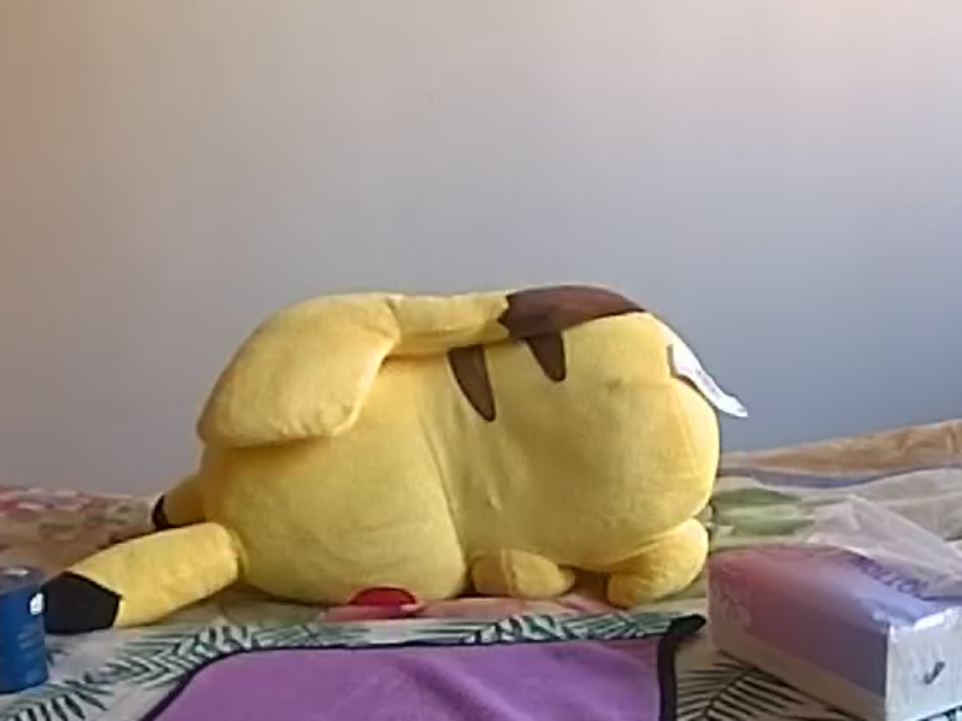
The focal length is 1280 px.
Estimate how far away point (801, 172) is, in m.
1.824
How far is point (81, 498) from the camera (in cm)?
123.0
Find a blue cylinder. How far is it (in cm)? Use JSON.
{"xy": [2, 604], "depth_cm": 70.3}
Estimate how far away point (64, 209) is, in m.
1.954
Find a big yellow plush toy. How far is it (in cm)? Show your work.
Location: (499, 441)
Edges: (384, 294), (398, 588)
Span in pixels = sqrt((398 - 384)^2 + (588 - 294)^2) = 294 px
Physical span: about 21.7 cm
Depth = focal length * physical span / span in pixels = 1280 * 21.7 / 294 = 94.5 cm
